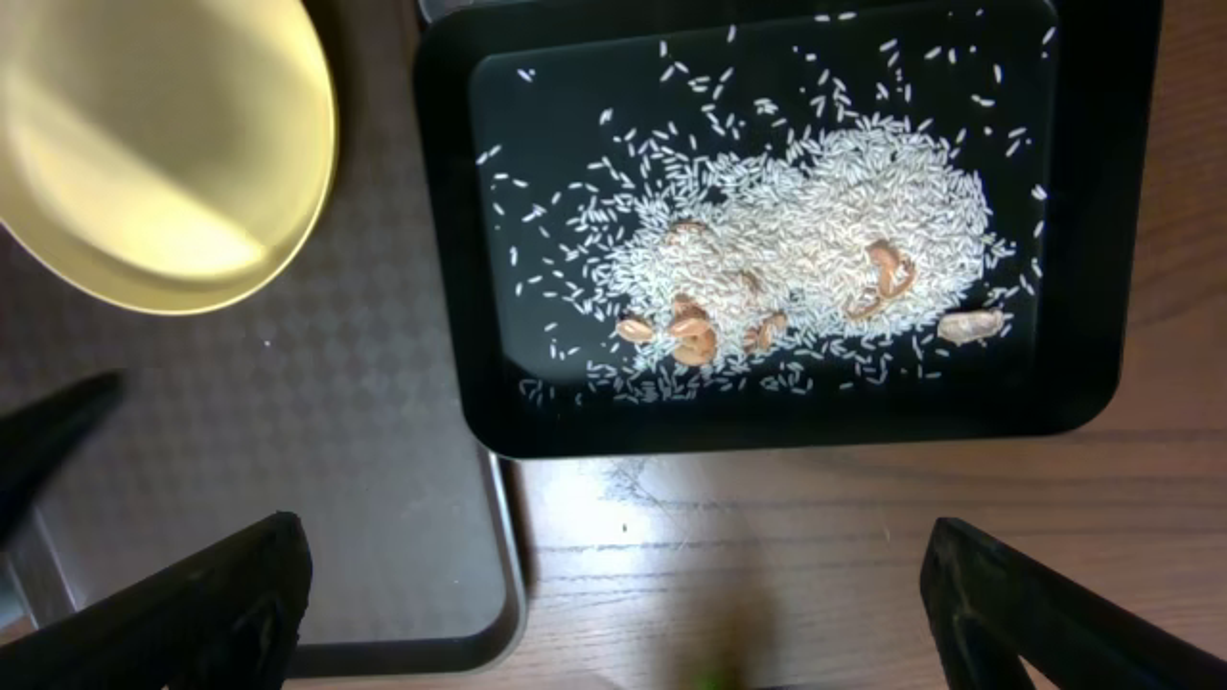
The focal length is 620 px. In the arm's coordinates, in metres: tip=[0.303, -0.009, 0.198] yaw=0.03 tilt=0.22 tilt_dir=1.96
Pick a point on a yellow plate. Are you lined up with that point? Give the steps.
Yellow plate: at (167, 102)
Spot straight below the gripper: (645, 321)
Error right in the image ≈ -0.227 m
Error up in the image ≈ 0.102 m
Image right, in the arm's axes = (cos(yaw), sin(yaw)) = (cos(0.03), sin(0.03)) = (1.000, 0.030)
Image up, in the arm's axes = (-sin(yaw), cos(yaw)) = (-0.030, 1.000)
Move = error right × image right + error up × image up = -0.227 × (1.000, 0.030) + 0.102 × (-0.030, 1.000) = (-0.230, 0.095) m
Goal = tip + move = (0.303, -0.009) + (-0.230, 0.095) = (0.073, 0.086) m
Distance to move = √((-0.230)² + 0.095²) = 0.249 m
Lined up (within 0.02 m)? 0.249 ≥ 0.02, so no
